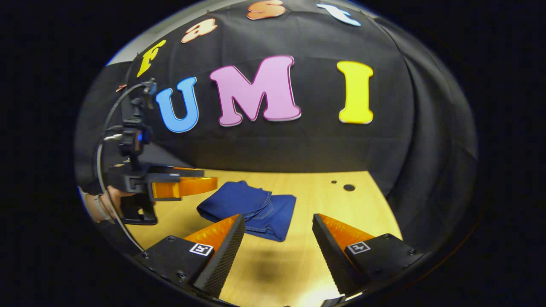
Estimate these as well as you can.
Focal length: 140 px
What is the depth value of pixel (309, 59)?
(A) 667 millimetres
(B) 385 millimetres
B
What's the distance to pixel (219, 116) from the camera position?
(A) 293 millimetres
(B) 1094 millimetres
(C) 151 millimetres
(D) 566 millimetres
D
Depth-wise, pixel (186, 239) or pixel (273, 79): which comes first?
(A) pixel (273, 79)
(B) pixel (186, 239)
B
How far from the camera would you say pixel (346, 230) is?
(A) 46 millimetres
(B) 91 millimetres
B
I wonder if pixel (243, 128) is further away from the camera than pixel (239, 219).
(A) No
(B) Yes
B
